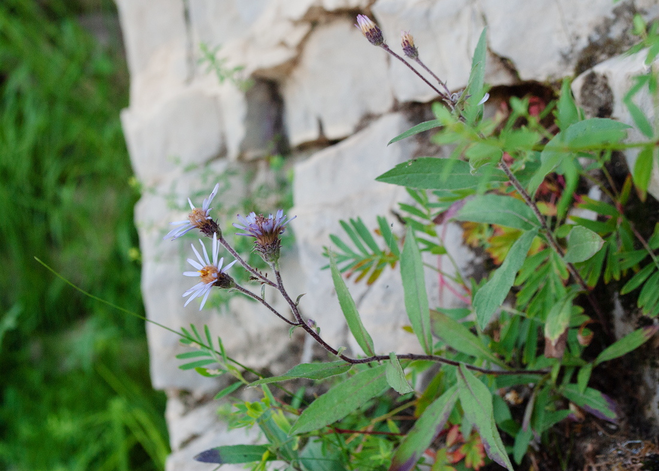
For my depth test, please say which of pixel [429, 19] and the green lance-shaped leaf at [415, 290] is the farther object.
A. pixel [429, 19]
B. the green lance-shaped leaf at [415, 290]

A.

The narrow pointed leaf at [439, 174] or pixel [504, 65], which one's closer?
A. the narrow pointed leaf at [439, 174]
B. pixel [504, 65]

A.

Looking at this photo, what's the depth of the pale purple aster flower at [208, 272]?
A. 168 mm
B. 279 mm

B.

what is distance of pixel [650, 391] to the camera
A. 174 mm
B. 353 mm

B.

